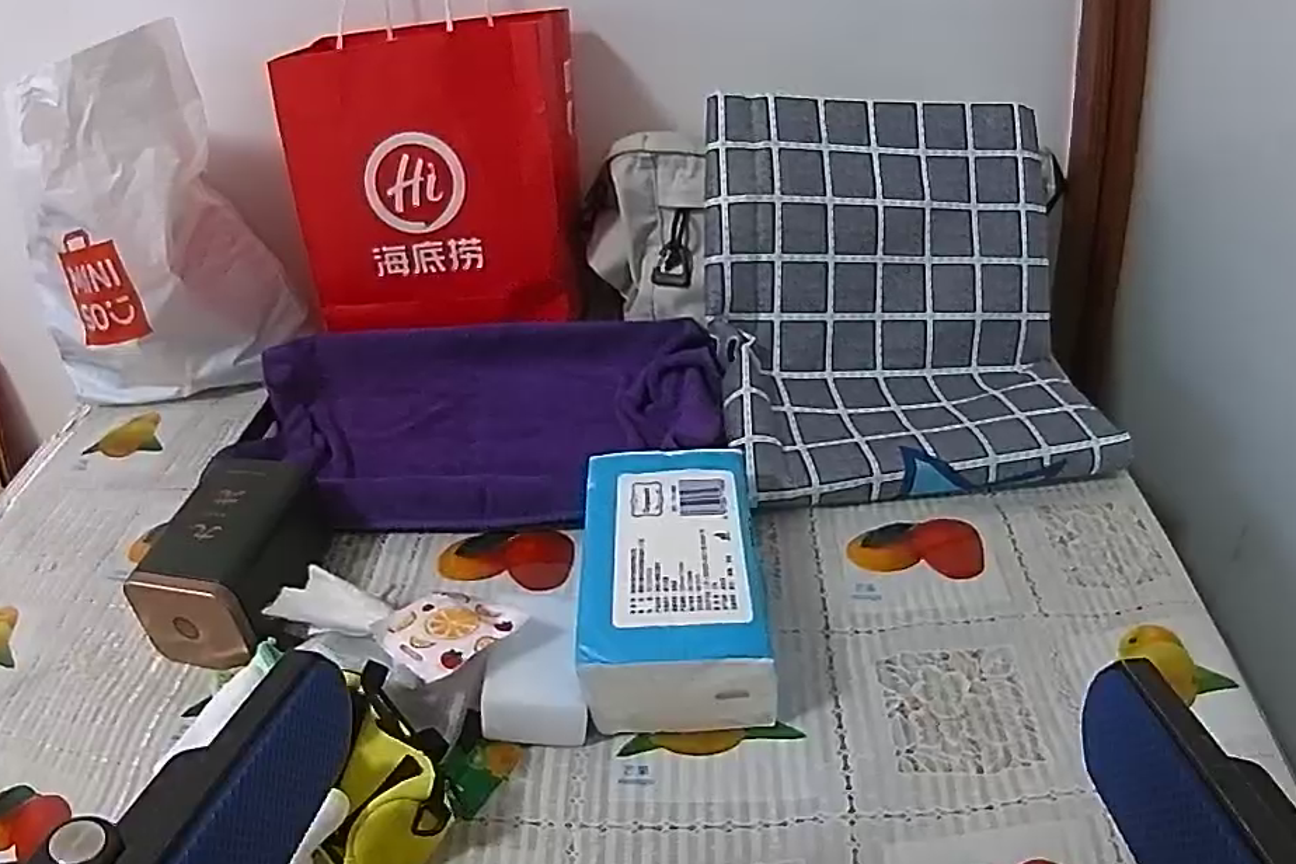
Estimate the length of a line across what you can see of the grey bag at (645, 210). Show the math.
Actual span ≈ 15.0 cm
Edge pixels: (645, 132), (645, 319)
Span in pixels = 319 - 132 = 187 px
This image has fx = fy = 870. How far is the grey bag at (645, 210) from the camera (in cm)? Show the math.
Depth = focal length · actual span / span in pixels = 870 · 15.0 / 187 = 69.8 cm
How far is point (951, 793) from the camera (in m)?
0.361
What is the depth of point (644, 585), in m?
0.403
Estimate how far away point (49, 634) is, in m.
0.426
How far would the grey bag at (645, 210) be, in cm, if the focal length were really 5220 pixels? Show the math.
Depth = focal length · actual span / span in pixels = 5220 · 15.0 / 187 = 418.7 cm
